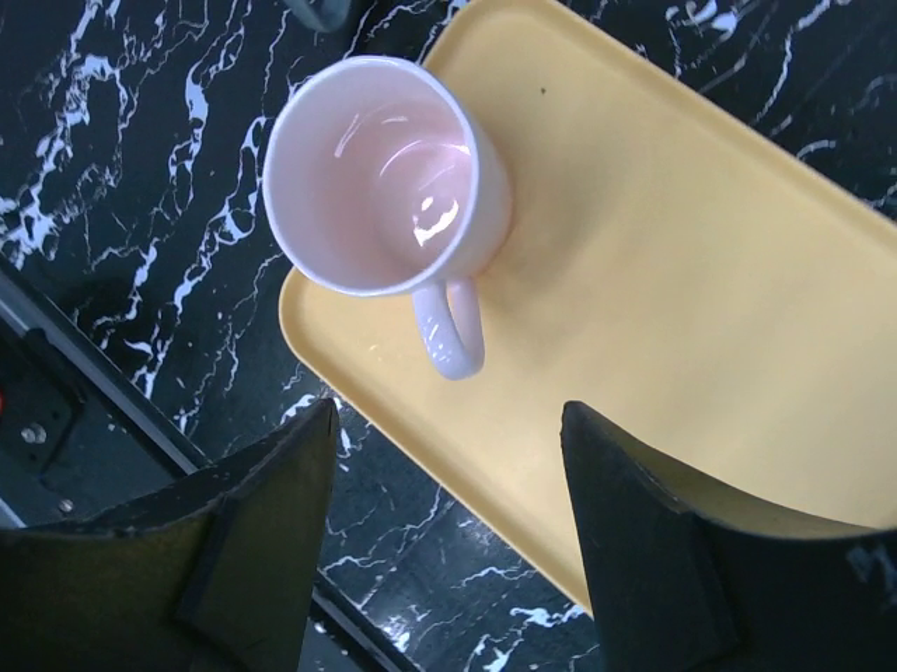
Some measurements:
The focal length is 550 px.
Ignoring sideways offset, the handle at 450,328 is ahead of the fingertips along the gripper's pointing direction by 5.8 cm.
Ignoring sideways offset, the mug at 387,189 is ahead of the fingertips along the gripper's pointing direction by 16.5 cm.
The off-center distance of the mug at 387,189 from the gripper centerline is 3.2 cm left.
